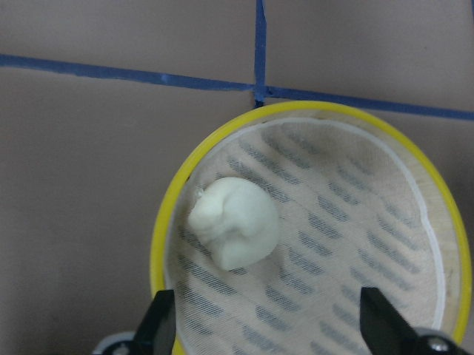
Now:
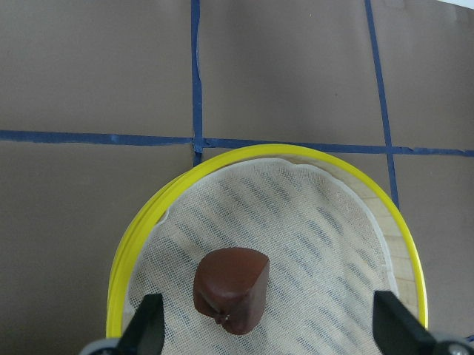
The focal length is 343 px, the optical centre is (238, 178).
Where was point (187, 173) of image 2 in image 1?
moved
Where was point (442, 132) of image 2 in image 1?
out of view
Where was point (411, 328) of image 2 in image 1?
on the gripper
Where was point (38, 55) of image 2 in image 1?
out of view
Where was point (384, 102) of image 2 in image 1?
out of view
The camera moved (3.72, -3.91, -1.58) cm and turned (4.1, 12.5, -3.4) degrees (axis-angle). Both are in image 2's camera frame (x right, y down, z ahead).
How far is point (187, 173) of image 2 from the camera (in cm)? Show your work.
In image 1: it moved, so can't triangulate
Depth by eye ~ 21.2 cm
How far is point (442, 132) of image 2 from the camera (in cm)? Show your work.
In image 1: out of view, so can't triangulate
Depth by eye ~ 46.3 cm
